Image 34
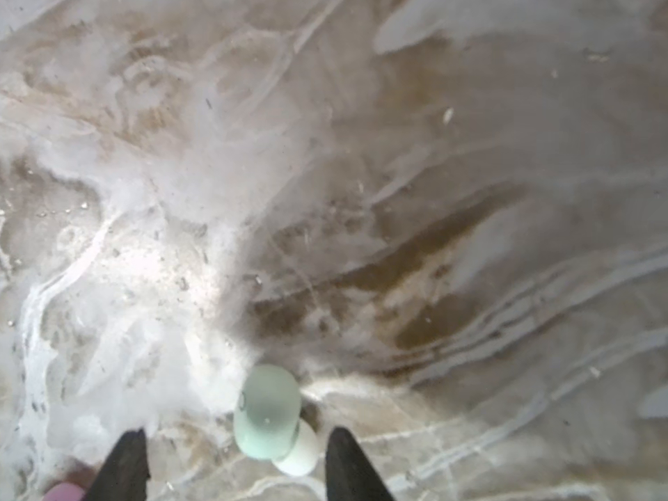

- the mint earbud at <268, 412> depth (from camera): 12 cm.
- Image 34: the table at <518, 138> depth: 10 cm.
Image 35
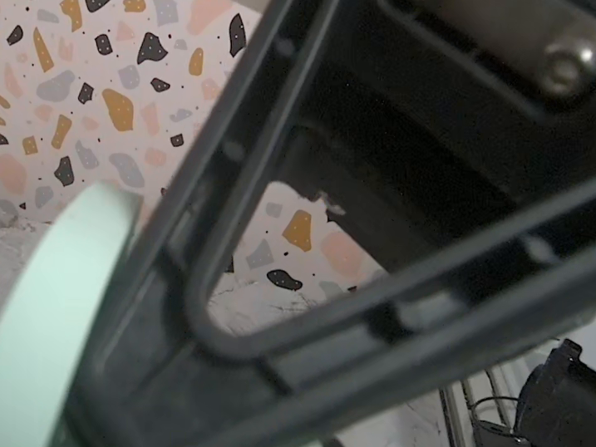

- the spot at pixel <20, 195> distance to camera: 79 cm.
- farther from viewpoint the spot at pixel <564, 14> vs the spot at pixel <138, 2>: The spot at pixel <138, 2>.
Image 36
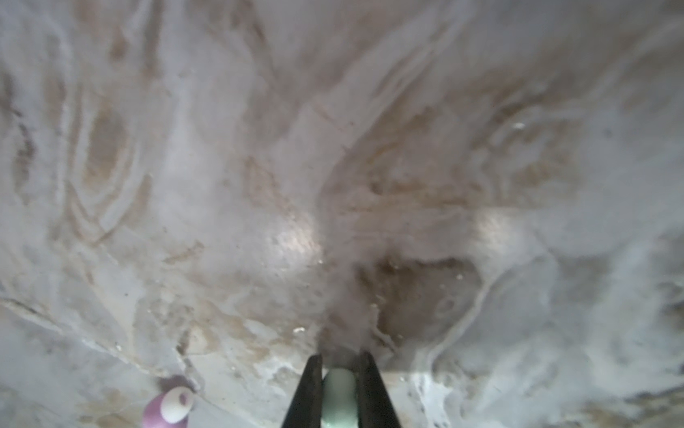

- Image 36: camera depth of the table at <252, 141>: 7 cm.
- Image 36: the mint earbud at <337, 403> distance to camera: 9 cm.
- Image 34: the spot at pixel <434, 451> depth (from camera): 13 cm.
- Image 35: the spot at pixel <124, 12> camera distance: 67 cm.
